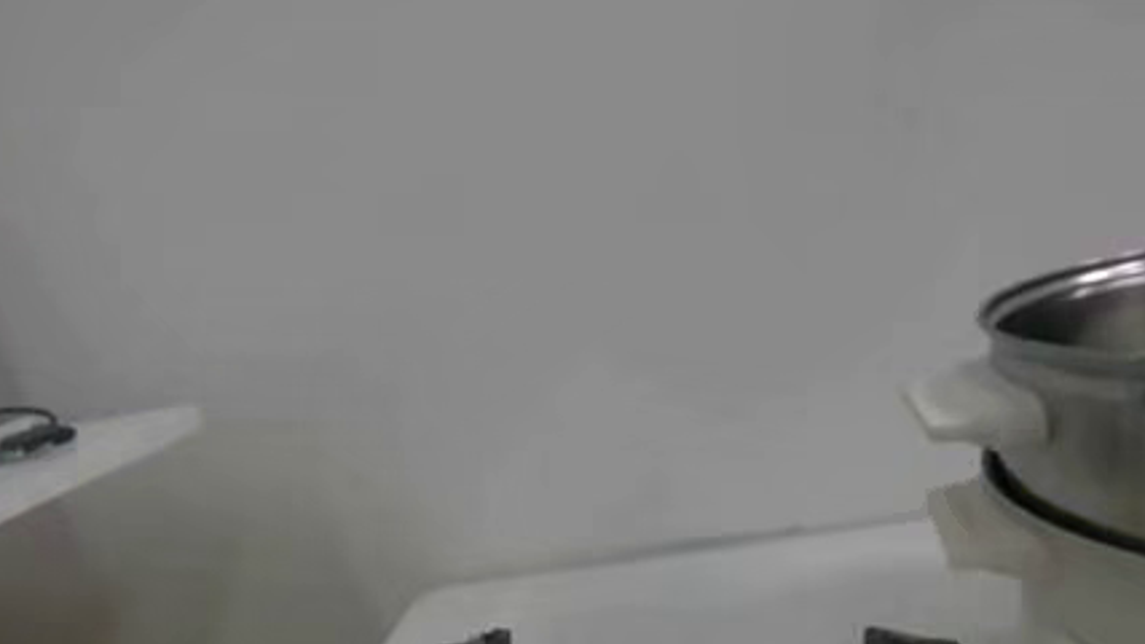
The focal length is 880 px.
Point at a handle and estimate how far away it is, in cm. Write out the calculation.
Pixel: (977, 409)
Edge pixels: (918, 414), (1040, 397)
Size in the image = sqrt((1040 - 918)**2 + (414 - 397)**2) = 123 px
True size ~ 4.7 cm
Depth = focal length * true size / size in the image = 880 * 4.7 / 123 = 33.6 cm
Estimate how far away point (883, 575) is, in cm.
65.7
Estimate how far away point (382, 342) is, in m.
0.74
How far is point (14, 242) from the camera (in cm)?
74.3
